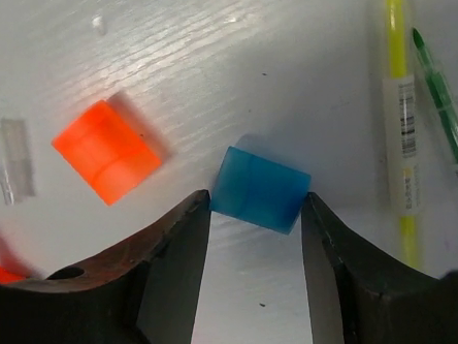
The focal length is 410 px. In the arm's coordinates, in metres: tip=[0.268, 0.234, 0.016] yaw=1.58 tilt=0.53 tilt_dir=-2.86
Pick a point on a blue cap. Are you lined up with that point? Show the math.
Blue cap: pixel (257, 190)
Where the gripper would land: (254, 203)
Gap right in the picture: about 0.001 m
Gap up in the picture: about 0.006 m
Picture right, in the arm's axes = (cos(yaw), sin(yaw)) = (cos(1.58), sin(1.58)) = (-0.009, 1.000)
Picture up, in the arm's axes = (-sin(yaw), cos(yaw)) = (-1.000, -0.009)
Move = gap right * picture right + gap up * picture up = 0.001 * (-0.009, 1.000) + 0.006 * (-1.000, -0.009) = (-0.006, 0.001) m
Target = tip + move = (0.268, 0.234) + (-0.006, 0.001) = (0.262, 0.235) m
Length of the move = sqrt((-0.006)^2 + 0.001^2) = 0.006 m
Lined up (within 0.02 m)? 0.006 < 0.02, so yes
